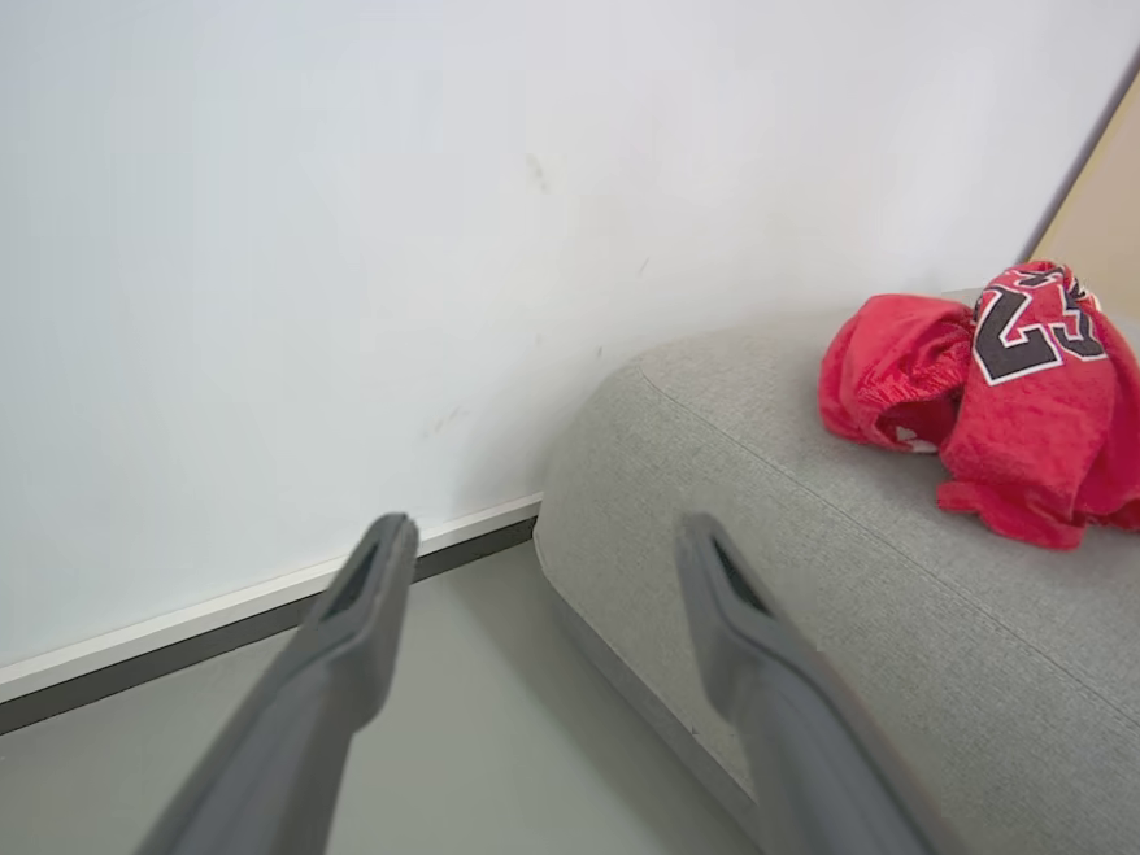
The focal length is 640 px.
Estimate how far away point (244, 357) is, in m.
0.446
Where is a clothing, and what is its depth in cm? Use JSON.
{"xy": [1005, 401], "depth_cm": 36.1}
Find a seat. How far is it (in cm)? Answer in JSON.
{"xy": [992, 688], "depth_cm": 33.5}
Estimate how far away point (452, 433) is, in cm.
62.1
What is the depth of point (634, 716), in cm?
58.7
